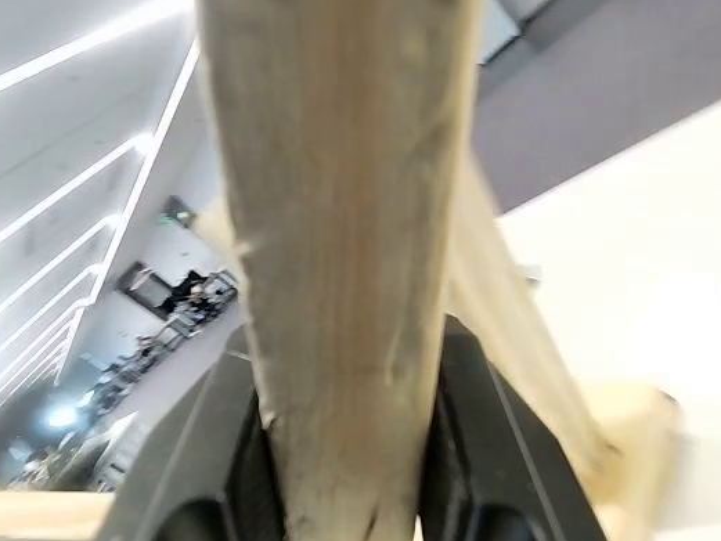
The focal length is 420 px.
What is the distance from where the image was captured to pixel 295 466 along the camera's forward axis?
61mm

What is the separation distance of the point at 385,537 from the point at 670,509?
0.176 meters

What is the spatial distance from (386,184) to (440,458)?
38 millimetres

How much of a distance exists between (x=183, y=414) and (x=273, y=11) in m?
0.052

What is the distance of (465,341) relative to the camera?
73 mm

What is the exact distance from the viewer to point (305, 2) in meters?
0.042

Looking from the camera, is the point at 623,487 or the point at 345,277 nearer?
the point at 345,277

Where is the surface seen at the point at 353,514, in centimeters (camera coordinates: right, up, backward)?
(-0.1, -3.8, -6.5)

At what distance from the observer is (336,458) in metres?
0.060

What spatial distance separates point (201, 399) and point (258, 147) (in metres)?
0.037

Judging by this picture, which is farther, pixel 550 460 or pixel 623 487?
pixel 623 487

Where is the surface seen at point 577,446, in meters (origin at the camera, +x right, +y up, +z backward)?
(0.098, -0.079, -0.188)

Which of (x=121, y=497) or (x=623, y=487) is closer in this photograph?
(x=121, y=497)

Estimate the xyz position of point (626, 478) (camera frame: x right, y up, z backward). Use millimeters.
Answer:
(117, -92, -183)

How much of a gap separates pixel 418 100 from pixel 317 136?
12mm

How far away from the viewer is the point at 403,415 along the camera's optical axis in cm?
5.9

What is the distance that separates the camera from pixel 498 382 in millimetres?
64

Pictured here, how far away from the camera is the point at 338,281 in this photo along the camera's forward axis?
0.054 meters

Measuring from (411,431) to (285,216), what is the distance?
35mm

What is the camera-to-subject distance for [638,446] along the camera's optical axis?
0.188m

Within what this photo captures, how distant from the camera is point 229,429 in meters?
0.056
